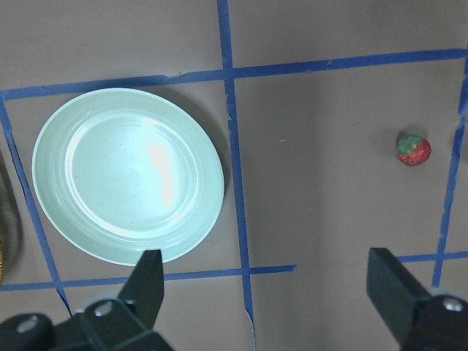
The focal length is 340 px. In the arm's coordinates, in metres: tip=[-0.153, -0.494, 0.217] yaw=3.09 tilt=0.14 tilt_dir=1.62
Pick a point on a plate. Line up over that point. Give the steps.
Plate: at (129, 180)
Where the gripper would land: (251, 142)
Offset right in the picture ≈ -0.135 m
Offset up in the picture ≈ -0.038 m
Picture right, in the arm's axes = (cos(yaw), sin(yaw)) = (cos(3.09), sin(3.09)) = (-0.999, 0.052)
Picture up, in the arm's axes = (-sin(yaw), cos(yaw)) = (-0.052, -0.999)
Move = offset right · picture right + offset up · picture up = -0.135 · (-0.999, 0.052) + (-0.038) · (-0.052, -0.999) = (0.137, 0.031) m
Target = tip + move = (-0.153, -0.494) + (0.137, 0.031) = (-0.016, -0.463) m
Length of the move = √(0.137² + 0.031²) = 0.140 m
Lined up before the move (within 0.02 m)? 0.140 ≥ 0.02, so no
